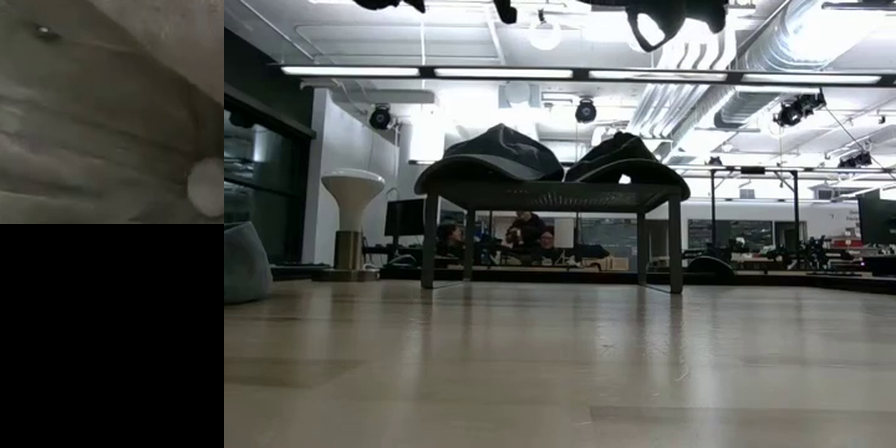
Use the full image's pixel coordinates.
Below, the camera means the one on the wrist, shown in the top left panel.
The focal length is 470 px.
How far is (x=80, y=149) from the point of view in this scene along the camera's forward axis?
0.370 ft

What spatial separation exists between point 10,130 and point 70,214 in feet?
0.07

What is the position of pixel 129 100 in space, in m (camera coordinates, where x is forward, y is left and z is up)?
(0.110, -0.004, 0.003)

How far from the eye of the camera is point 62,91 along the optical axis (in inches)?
4.47

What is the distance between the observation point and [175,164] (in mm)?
110

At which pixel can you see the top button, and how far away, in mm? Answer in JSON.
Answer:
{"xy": [211, 184], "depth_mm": 103}

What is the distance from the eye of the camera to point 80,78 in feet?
0.37

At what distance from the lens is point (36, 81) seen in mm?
115

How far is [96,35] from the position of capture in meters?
0.11

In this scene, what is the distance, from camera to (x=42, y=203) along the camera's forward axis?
0.11 m

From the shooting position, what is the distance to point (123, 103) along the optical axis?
110 millimetres

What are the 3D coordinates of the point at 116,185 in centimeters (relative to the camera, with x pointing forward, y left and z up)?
(11.1, -0.1, -1.7)
